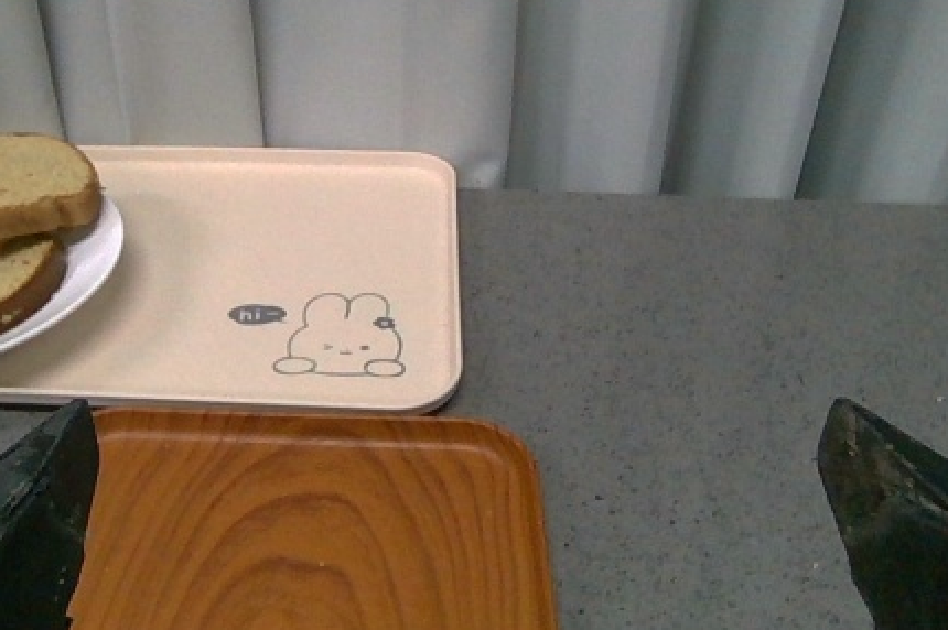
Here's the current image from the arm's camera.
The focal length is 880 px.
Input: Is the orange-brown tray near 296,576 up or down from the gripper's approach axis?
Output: You'd move down.
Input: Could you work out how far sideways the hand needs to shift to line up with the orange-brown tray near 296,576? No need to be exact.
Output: Just about 4 cm left.
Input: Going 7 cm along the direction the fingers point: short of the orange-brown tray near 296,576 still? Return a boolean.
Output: true
